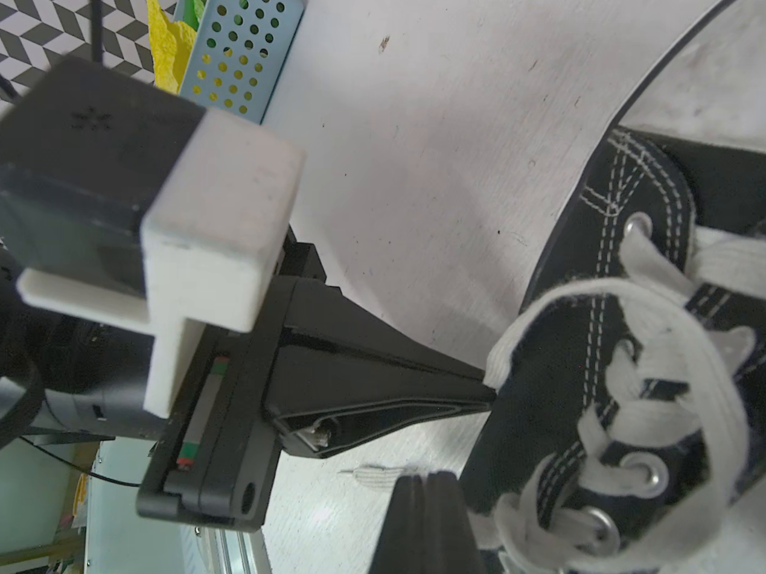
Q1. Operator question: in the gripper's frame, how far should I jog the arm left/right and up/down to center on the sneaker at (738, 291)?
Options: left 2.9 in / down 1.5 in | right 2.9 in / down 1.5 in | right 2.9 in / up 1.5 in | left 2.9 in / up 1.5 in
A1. right 2.9 in / up 1.5 in

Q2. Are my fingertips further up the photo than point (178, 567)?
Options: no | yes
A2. yes

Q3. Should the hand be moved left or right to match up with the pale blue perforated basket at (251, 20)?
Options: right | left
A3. left

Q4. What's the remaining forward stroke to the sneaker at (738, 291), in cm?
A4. 1.7 cm.

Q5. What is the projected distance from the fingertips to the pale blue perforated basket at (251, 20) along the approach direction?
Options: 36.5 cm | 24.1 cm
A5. 36.5 cm

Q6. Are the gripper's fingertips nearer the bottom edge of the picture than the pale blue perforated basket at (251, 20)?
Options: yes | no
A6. yes

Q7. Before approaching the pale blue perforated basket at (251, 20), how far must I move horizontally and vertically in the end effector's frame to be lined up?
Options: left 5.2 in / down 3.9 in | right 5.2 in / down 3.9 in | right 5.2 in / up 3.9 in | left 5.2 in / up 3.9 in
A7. left 5.2 in / up 3.9 in

